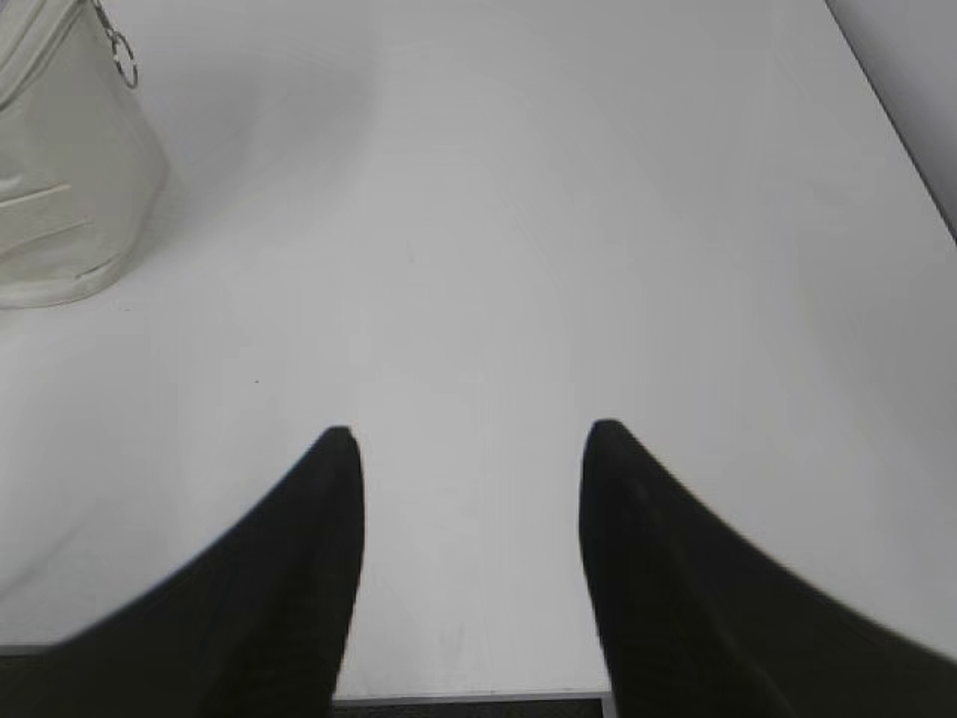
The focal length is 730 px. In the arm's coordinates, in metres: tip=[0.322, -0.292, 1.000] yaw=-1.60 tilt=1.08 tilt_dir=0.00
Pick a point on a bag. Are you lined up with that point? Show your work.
Bag: at (81, 156)
Spot straight below the gripper: (495, 711)
Offset right in the image ≈ -0.190 m
Offset up in the image ≈ 0.234 m
Image right, in the arm's axes = (cos(yaw), sin(yaw)) = (cos(-1.60), sin(-1.60)) = (-0.029, -1.000)
Image up, in the arm's axes = (-sin(yaw), cos(yaw)) = (1.000, -0.029)
Move = offset right · image right + offset up · image up = -0.190 · (-0.029, -1.000) + 0.234 · (1.000, -0.029) = (0.240, 0.183) m
Target = tip + move = (0.322, -0.292) + (0.240, 0.183) = (0.562, -0.109) m
Distance to move = √(0.240² + 0.183²) = 0.302 m
Lined up (within 0.02 m)? 0.302 ≥ 0.02, so no
